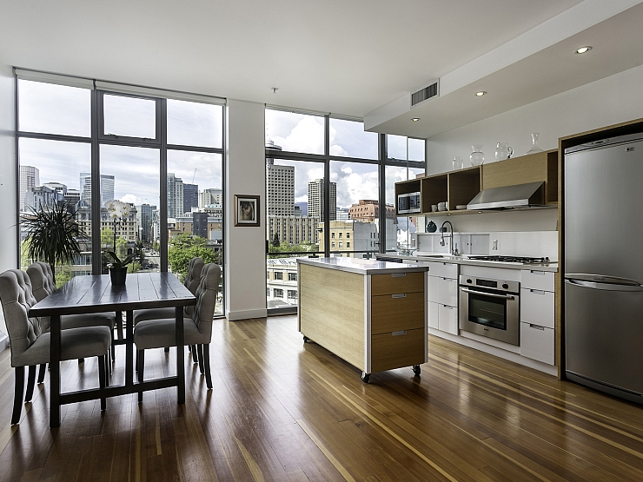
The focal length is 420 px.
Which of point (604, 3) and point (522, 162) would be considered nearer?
point (604, 3)

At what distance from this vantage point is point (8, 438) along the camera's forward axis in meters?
2.55

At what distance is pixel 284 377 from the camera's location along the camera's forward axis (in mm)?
3569

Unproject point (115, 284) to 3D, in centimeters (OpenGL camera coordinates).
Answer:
(-173, -36, -364)

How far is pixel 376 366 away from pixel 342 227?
11.5 ft

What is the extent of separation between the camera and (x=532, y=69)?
150 inches

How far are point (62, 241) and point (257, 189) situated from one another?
2420mm

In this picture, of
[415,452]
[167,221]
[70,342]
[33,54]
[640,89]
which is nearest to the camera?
[415,452]

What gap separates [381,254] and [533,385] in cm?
321

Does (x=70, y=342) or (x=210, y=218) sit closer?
(x=70, y=342)

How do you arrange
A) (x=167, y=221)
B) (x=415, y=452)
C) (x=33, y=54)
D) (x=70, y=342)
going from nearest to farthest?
(x=415, y=452)
(x=70, y=342)
(x=33, y=54)
(x=167, y=221)

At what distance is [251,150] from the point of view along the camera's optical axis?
19.5 feet

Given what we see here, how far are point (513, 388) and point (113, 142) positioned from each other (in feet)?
17.0

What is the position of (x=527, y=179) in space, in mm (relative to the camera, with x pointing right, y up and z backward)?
(2090, 625, -4182)

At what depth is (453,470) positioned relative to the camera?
2115 mm

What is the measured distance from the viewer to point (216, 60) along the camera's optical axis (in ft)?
14.4

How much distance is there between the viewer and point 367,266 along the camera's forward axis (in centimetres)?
374

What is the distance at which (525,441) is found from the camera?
238 centimetres

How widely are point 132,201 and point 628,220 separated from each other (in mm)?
5261

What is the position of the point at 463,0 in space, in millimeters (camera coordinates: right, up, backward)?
(1071, 1811, -3116)

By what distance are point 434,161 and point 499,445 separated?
4894mm

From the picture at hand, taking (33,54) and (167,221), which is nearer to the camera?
(33,54)

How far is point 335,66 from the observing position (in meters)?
4.47
